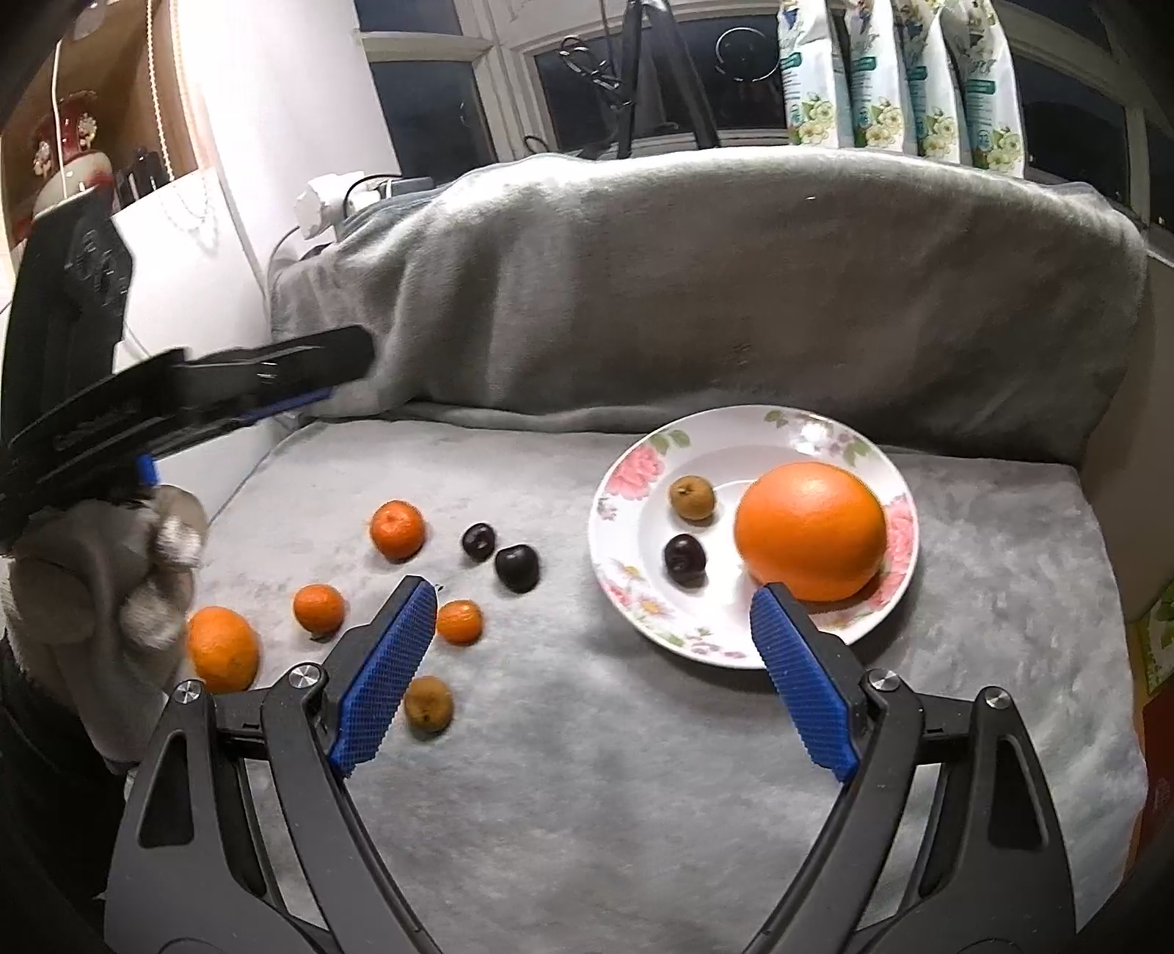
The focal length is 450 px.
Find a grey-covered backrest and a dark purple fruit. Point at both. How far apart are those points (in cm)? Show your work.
Grey-covered backrest: at (947, 310), depth ~ 19.5 cm
Dark purple fruit: at (515, 564), depth ~ 25.0 cm
Offset across the image ~ 29.5 cm
Depth offset = 25.0 - 19.5 = 5.5 cm
Straight-line distance = sqrt(offset across the image**2 + depth offset**2) = sqrt(29.5**2 + 5.5**2) = 30.0 cm
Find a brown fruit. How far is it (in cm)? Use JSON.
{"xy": [425, 700], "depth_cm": 18.8}
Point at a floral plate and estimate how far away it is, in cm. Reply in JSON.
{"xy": [727, 445], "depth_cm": 28.1}
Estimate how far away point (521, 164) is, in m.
0.279
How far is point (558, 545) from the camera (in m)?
0.274
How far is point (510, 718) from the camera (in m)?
0.192
